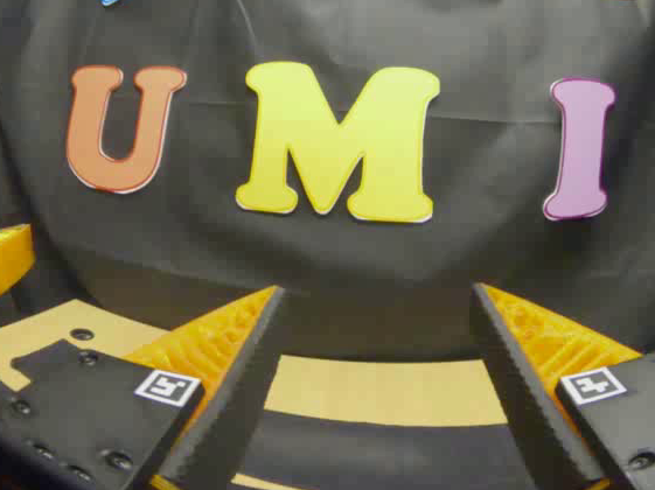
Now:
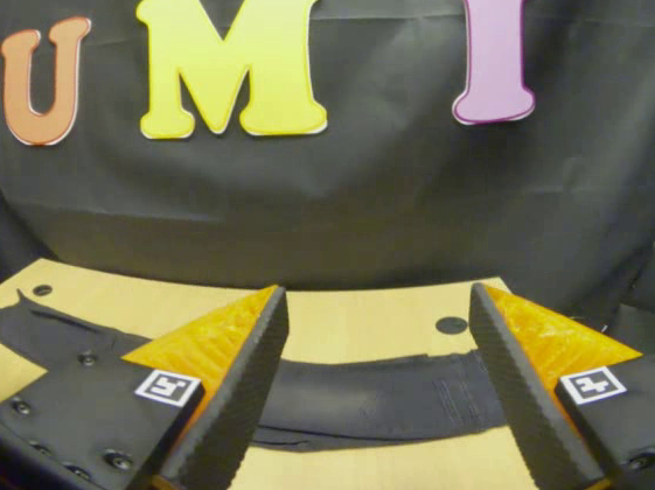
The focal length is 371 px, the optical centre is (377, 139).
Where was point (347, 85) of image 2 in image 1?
[452, 179]
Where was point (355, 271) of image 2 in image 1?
[431, 350]
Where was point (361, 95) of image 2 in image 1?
[464, 189]
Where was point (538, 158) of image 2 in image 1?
[602, 247]
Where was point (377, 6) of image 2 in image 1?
[485, 108]
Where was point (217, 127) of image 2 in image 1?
[322, 208]
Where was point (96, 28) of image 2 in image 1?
[192, 83]
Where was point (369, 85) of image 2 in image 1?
[473, 181]
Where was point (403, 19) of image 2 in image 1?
[507, 123]
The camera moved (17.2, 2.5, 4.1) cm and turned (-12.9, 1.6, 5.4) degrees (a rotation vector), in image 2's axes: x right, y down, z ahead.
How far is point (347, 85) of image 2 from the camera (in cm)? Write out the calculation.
In image 1: (452, 179)
Lens distortion: too large to triangulate
Depth by eye: about 61.7 cm
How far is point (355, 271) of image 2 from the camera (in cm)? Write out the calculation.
In image 1: (431, 350)
Lens distortion: too large to triangulate
Depth by eye: about 69.7 cm
